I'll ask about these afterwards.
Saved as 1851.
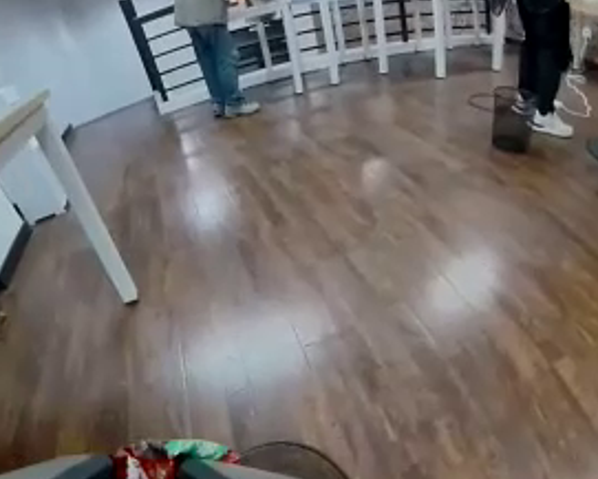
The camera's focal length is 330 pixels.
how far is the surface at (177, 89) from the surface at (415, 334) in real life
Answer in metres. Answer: Around 3.28 metres
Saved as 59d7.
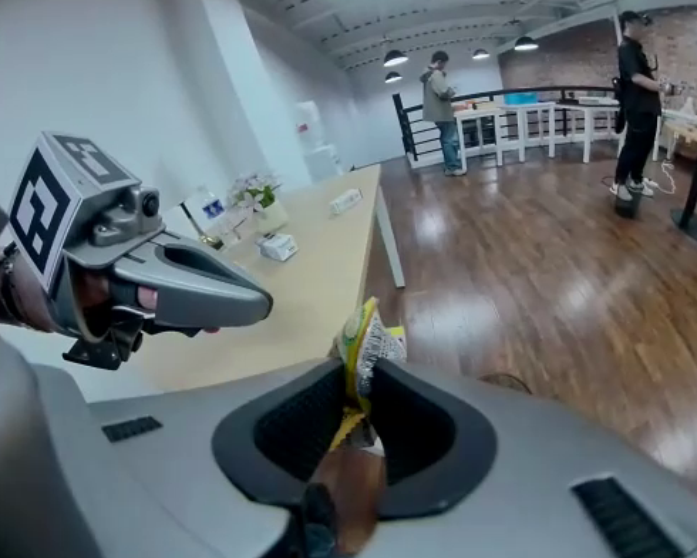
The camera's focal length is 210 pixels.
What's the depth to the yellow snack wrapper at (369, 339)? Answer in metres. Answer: Around 0.10 metres
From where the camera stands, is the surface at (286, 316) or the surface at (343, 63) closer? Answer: The surface at (286, 316)
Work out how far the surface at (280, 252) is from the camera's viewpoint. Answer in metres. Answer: Around 0.45 metres
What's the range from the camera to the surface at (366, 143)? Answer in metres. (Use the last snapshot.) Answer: Around 4.40 metres
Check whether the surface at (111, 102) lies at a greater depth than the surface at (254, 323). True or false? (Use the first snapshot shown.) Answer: True
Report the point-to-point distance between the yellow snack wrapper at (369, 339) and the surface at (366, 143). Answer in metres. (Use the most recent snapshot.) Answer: Around 5.38 metres
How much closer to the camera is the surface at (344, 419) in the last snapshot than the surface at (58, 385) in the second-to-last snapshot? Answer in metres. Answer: 0.66 metres
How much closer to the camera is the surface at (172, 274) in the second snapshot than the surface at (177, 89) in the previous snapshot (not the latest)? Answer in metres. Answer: 3.11 metres
